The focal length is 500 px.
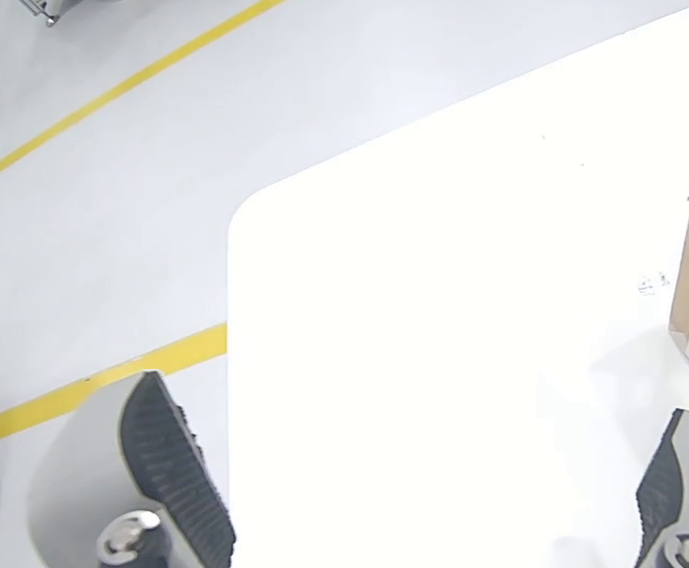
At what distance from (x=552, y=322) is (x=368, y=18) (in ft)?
5.763

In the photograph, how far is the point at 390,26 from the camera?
1803mm

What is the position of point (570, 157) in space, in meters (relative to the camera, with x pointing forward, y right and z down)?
(0.464, 0.210, -0.120)

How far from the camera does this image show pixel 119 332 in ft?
5.484

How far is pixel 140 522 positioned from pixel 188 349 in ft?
4.853

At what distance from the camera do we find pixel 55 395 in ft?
5.464

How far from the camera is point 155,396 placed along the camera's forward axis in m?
0.109

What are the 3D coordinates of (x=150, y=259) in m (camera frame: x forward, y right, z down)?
(1.778, -0.638, -0.074)

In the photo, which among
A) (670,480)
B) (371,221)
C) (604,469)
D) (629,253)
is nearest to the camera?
(670,480)

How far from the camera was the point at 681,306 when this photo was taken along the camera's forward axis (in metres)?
0.303

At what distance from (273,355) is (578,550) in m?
0.336

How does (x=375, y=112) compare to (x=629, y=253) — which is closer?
(x=629, y=253)

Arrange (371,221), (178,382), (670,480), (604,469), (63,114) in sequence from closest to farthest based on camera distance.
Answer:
(670,480) < (604,469) < (371,221) < (178,382) < (63,114)

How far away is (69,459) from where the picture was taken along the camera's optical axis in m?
0.087

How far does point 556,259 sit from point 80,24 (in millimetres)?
3312

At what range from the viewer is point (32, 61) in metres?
3.091

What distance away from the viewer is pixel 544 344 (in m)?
0.384

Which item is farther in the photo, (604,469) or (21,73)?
(21,73)

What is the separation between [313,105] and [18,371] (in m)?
1.357

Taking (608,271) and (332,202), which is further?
(332,202)

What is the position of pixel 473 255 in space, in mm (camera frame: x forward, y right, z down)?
(459, 119, -28)

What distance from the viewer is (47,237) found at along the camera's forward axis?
2134mm

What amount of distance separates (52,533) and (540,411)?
0.345m
